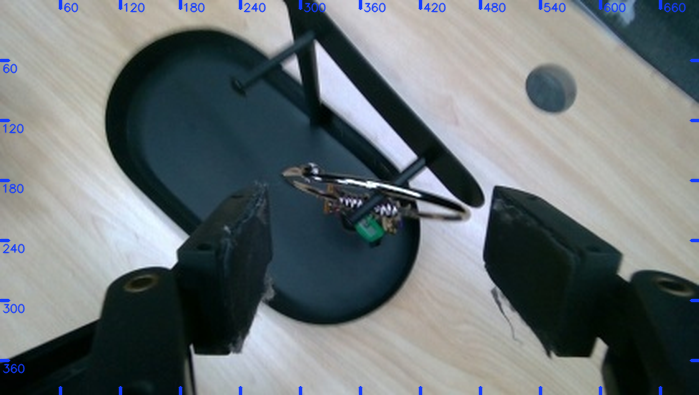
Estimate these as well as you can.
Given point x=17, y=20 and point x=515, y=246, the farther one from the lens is point x=17, y=20.
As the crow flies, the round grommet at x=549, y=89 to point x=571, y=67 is 3cm.
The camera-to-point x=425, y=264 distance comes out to 32cm.
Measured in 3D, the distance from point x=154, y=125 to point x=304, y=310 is 22cm.
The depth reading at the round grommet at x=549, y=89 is 35cm.
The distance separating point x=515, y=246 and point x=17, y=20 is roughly 47cm.
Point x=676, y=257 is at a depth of 33cm.
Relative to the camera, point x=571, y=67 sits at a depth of 35cm.
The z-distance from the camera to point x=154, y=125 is 33cm.
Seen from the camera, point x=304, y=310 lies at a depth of 31cm.
